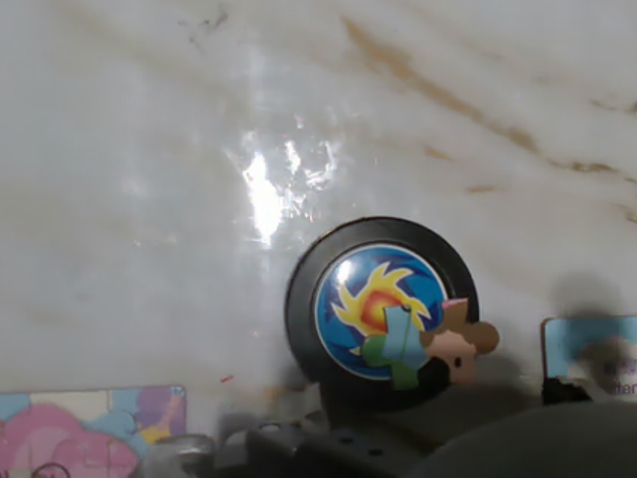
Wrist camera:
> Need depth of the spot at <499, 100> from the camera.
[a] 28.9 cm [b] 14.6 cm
a
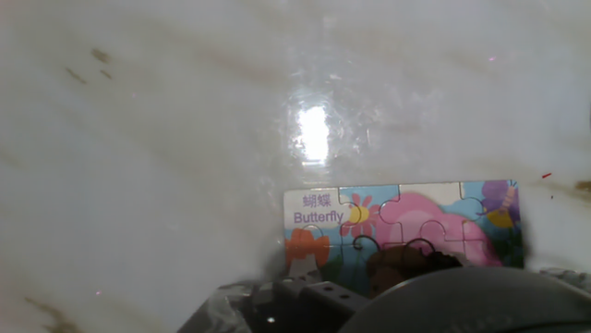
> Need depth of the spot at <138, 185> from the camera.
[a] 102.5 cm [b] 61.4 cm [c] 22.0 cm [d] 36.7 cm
c
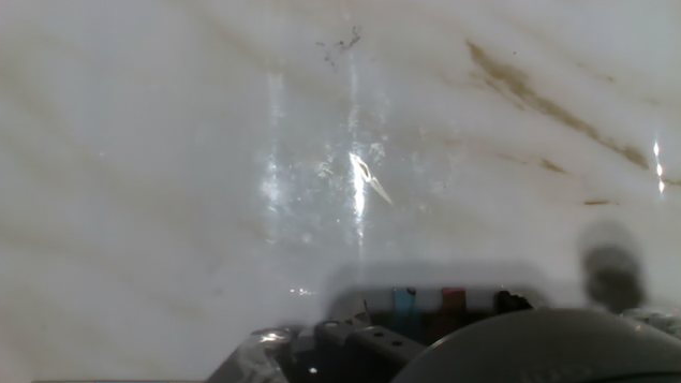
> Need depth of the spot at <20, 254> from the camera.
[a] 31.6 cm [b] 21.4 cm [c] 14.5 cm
b
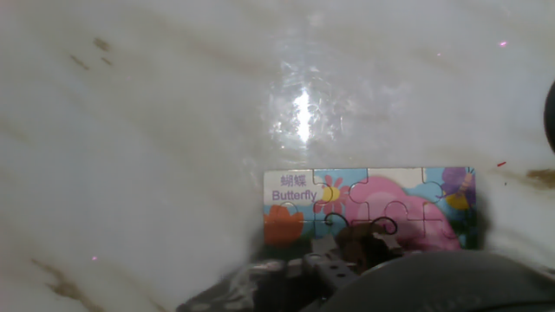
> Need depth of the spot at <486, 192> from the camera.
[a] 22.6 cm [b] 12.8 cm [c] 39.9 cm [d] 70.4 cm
a
